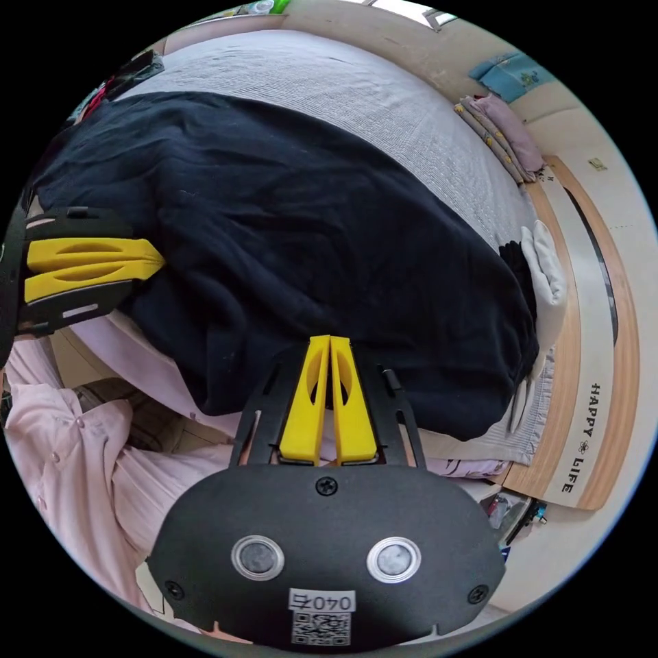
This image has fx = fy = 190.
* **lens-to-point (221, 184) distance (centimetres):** 12.8
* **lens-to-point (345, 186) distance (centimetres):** 15.8
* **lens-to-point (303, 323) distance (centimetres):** 15.7
